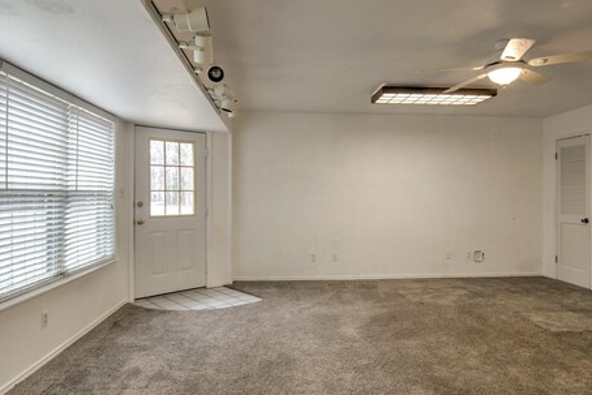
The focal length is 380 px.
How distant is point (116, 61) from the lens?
248 cm

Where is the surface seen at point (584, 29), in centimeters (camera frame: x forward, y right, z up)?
(270, 213, 124)

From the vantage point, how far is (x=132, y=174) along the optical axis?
459 centimetres

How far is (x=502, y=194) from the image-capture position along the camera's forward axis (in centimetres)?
573

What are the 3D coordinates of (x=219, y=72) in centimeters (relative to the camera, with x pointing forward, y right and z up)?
(298, -58, 96)

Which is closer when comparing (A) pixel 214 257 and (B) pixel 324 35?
(B) pixel 324 35

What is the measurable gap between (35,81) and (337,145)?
12.3ft

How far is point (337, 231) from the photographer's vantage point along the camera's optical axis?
18.5ft

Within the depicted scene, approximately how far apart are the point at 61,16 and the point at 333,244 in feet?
14.4

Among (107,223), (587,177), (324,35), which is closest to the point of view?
(324,35)

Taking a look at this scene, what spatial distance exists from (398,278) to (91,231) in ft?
13.3

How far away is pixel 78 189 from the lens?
354 cm

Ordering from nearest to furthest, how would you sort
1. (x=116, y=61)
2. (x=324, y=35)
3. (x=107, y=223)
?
(x=116, y=61) → (x=324, y=35) → (x=107, y=223)

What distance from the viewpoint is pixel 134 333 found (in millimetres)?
3539

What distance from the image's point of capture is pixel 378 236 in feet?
18.6

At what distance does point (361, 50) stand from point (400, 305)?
2768 mm

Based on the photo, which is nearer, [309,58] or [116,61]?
[116,61]

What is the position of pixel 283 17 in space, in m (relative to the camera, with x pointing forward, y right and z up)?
(2.68, -0.08, 1.25)

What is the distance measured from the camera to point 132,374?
2693 mm

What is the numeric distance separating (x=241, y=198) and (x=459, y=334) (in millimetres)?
3432

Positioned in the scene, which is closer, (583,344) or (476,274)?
(583,344)

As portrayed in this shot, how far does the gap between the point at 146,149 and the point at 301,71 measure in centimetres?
217

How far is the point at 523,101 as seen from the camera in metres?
4.73
